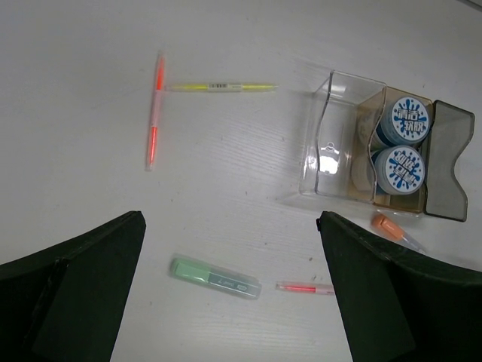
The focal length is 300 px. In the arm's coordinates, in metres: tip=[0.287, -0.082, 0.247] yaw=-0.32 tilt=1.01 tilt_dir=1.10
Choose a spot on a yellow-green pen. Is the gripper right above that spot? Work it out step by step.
Yellow-green pen: pixel (220, 88)
Spot straight below the gripper: (193, 216)
Offset right in the image ≈ 0.032 m
Offset up in the image ≈ 0.172 m
Image right, in the arm's axes = (cos(yaw), sin(yaw)) = (cos(-0.32), sin(-0.32)) = (0.949, -0.315)
Image up, in the arm's axes = (-sin(yaw), cos(yaw)) = (0.315, 0.949)
Move = offset right * image right + offset up * image up = 0.032 * (0.949, -0.315) + 0.172 * (0.315, 0.949) = (0.085, 0.153) m
New position = tip + move = (0.287, -0.082) + (0.085, 0.153) = (0.372, 0.071) m
Length of the move = sqrt(0.085^2 + 0.153^2) = 0.175 m
Lined up (within 0.02 m)? 0.175 >= 0.02, so no
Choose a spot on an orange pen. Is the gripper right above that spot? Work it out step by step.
Orange pen: pixel (156, 109)
Spot straight below the gripper: (193, 216)
Offset right in the image ≈ -0.051 m
Offset up in the image ≈ 0.134 m
Image right, in the arm's axes = (cos(yaw), sin(yaw)) = (cos(-0.32), sin(-0.32)) = (0.949, -0.315)
Image up, in the arm's axes = (-sin(yaw), cos(yaw)) = (0.315, 0.949)
Move = offset right * image right + offset up * image up = -0.051 * (0.949, -0.315) + 0.134 * (0.315, 0.949) = (-0.006, 0.143) m
New position = tip + move = (0.287, -0.082) + (-0.006, 0.143) = (0.281, 0.061) m
Length of the move = sqrt((-0.006)^2 + 0.143^2) = 0.143 m
Lined up (within 0.02 m)? 0.143 >= 0.02, so no
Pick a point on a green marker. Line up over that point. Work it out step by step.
Green marker: pixel (215, 278)
Spot straight below the gripper: (193, 216)
Offset right in the image ≈ 0.028 m
Offset up in the image ≈ -0.079 m
Image right, in the arm's axes = (cos(yaw), sin(yaw)) = (cos(-0.32), sin(-0.32)) = (0.949, -0.315)
Image up, in the arm's axes = (-sin(yaw), cos(yaw)) = (0.315, 0.949)
Move = offset right * image right + offset up * image up = 0.028 * (0.949, -0.315) + (-0.079) * (0.315, 0.949) = (0.002, -0.084) m
New position = tip + move = (0.287, -0.082) + (0.002, -0.084) = (0.289, -0.166) m
Length of the move = sqrt(0.002^2 + (-0.084)^2) = 0.084 m
Already lined up (within 0.02 m)? 0.084 >= 0.02, so no
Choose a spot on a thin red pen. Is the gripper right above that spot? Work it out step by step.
Thin red pen: pixel (305, 288)
Spot straight below the gripper: (193, 216)
Offset right in the image ≈ 0.157 m
Offset up in the image ≈ -0.101 m
Image right, in the arm's axes = (cos(yaw), sin(yaw)) = (cos(-0.32), sin(-0.32)) = (0.949, -0.315)
Image up, in the arm's axes = (-sin(yaw), cos(yaw)) = (0.315, 0.949)
Move = offset right * image right + offset up * image up = 0.157 * (0.949, -0.315) + (-0.101) * (0.315, 0.949) = (0.117, -0.145) m
New position = tip + move = (0.287, -0.082) + (0.117, -0.145) = (0.404, -0.227) m
Length of the move = sqrt(0.117^2 + (-0.145)^2) = 0.186 m
Lined up (within 0.02 m)? 0.186 >= 0.02, so no
